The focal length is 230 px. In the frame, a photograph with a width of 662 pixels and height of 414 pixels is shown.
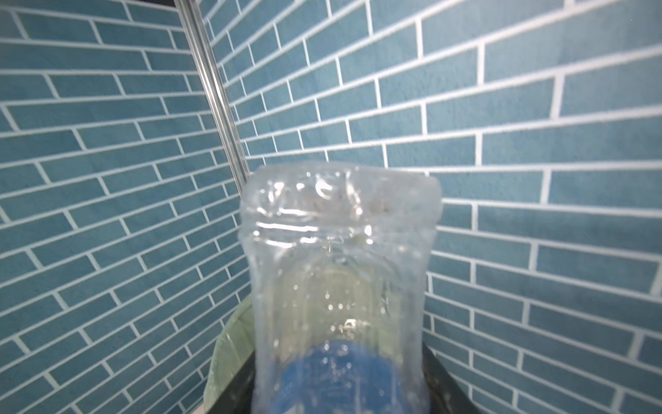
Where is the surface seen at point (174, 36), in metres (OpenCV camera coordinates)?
(-0.365, -0.381, 0.525)

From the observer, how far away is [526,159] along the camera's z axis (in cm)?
25.2

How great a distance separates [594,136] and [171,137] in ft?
2.31

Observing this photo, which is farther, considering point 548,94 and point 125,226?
point 125,226

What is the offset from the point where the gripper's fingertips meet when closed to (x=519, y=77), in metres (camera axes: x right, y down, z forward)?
(0.183, -0.181, 0.138)

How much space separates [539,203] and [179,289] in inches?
28.10

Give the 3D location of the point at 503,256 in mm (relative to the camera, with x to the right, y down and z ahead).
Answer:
(217, 48, 304)

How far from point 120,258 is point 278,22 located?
536 millimetres

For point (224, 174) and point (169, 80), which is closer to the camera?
point (169, 80)

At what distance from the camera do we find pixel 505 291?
31.8 cm

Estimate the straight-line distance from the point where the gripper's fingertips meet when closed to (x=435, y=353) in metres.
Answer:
0.45

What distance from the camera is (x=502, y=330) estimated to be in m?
0.34

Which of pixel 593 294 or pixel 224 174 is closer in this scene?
pixel 593 294

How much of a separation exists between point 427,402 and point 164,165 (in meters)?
0.64

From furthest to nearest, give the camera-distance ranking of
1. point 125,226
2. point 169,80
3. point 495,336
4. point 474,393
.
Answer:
point 169,80
point 125,226
point 474,393
point 495,336

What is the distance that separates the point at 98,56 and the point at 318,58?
42.8 cm

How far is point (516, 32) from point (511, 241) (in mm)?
212

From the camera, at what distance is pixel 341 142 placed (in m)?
0.41

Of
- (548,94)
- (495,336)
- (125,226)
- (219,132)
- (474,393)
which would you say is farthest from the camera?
(219,132)

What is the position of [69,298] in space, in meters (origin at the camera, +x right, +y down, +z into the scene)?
(-0.504, 0.142, 0.438)

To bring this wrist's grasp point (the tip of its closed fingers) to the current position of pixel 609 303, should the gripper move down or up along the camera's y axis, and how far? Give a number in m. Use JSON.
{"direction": "down", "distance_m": 0.036}

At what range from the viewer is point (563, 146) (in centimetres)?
23.0

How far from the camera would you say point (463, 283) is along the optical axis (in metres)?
0.36

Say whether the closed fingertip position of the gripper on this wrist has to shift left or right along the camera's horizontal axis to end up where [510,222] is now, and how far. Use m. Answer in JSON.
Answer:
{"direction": "right", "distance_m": 0.213}

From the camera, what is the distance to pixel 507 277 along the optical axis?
0.31 metres

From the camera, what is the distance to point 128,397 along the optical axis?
1.694 feet

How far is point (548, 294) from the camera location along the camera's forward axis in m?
0.29
